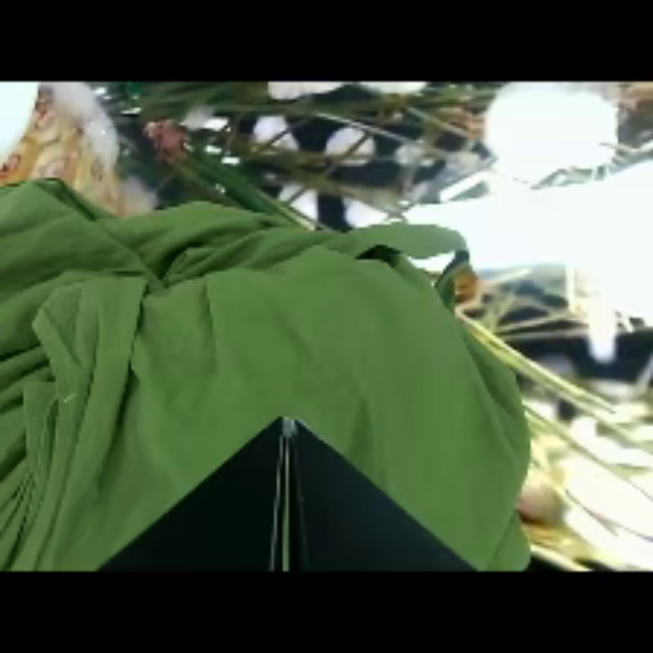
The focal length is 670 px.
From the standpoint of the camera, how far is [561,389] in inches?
15.81

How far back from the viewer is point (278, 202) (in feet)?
1.606

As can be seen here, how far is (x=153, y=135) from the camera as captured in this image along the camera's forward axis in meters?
0.541

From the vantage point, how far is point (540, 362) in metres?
0.408

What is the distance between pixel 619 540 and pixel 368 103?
33.2 centimetres

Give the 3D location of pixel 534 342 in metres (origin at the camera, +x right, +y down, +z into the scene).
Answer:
(0.155, -0.012, 0.412)

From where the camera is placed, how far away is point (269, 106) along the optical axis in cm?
51.1

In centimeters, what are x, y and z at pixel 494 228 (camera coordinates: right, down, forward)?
(13.7, -8.6, 43.4)

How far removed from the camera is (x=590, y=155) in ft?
1.389

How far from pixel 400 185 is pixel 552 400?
177mm

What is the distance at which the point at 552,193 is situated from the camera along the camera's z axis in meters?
0.426

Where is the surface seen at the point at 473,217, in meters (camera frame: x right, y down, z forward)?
(0.125, -0.095, 0.440)

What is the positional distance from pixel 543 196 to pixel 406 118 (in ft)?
0.368

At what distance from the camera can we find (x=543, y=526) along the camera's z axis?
389 mm

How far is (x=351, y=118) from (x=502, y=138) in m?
0.109

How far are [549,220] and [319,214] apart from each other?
153 millimetres

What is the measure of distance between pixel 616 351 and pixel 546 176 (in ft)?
0.397

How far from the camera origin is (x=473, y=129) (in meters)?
0.453
